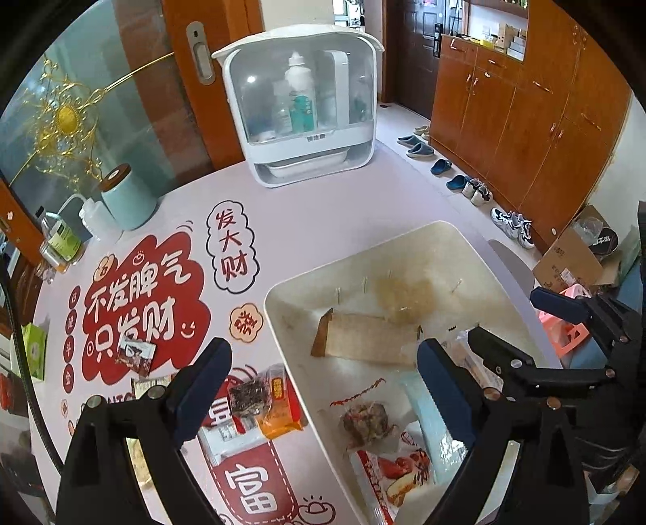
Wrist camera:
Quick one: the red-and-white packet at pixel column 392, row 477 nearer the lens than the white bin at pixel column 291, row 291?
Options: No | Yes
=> Yes
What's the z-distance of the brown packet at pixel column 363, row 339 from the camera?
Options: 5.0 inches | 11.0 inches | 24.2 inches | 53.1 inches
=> 11.0 inches
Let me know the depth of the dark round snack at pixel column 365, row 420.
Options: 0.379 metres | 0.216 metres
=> 0.216 metres
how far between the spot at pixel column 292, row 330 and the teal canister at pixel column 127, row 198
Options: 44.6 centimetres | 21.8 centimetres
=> 44.6 centimetres
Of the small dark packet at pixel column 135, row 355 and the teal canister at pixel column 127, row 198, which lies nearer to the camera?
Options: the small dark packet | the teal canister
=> the small dark packet
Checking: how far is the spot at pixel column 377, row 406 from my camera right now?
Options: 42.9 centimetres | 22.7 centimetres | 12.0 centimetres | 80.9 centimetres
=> 22.7 centimetres
